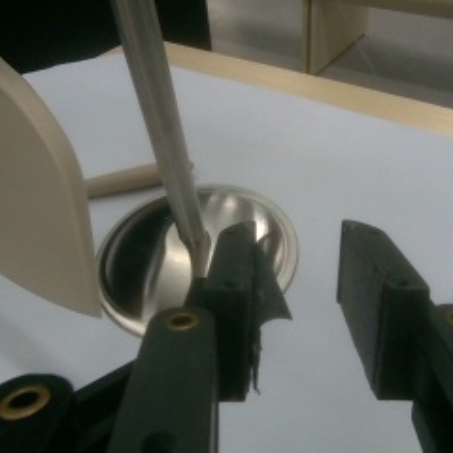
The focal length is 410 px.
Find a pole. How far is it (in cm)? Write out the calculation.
Position in the image: (159, 121)
Endpoints: (151, 140), (182, 133)
Apparent size = √((182 − 151)² + (140 − 133)²) = 32 px
Actual size ≈ 1.7 cm
Distance = focal length × actual size / apparent size = 410 × 1.7 / 32 = 21.8 cm
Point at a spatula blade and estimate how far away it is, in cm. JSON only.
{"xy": [12, 189], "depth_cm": 15.6}
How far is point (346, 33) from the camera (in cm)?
201.3
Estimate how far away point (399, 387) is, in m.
0.08
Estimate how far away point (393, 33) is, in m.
2.20
